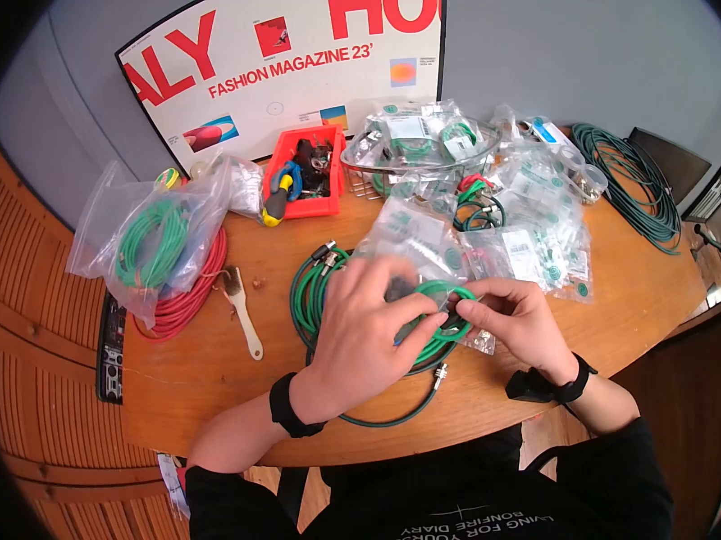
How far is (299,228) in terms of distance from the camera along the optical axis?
459 millimetres

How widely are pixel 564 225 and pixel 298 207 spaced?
1.461 feet

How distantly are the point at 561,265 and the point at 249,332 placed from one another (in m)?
0.490

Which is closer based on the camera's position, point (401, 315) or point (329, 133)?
point (401, 315)

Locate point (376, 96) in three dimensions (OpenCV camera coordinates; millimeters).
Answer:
(27, -347, 473)

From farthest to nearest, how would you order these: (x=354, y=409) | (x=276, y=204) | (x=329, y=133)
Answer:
(x=329, y=133) → (x=276, y=204) → (x=354, y=409)

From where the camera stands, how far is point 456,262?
0.877ft

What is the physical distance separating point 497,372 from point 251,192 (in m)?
0.486

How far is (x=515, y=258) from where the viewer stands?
365 mm

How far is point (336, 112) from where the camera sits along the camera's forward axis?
49.0 centimetres

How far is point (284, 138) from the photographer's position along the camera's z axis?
0.468 meters

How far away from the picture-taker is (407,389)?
1.066ft

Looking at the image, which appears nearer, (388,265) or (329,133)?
(388,265)

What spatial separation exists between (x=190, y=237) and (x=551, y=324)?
1.588ft

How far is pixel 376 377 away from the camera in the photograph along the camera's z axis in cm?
21.0

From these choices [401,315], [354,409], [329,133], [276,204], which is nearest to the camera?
[401,315]

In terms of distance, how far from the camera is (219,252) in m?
0.423

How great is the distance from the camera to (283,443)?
294mm

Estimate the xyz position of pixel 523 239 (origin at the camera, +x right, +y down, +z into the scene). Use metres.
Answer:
(0.251, -0.048, 0.373)

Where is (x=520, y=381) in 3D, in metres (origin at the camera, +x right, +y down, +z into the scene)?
(0.182, 0.130, 0.261)

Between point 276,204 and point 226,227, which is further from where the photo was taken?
point 226,227

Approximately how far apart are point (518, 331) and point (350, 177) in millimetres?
365

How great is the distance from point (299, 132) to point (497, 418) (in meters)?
0.572
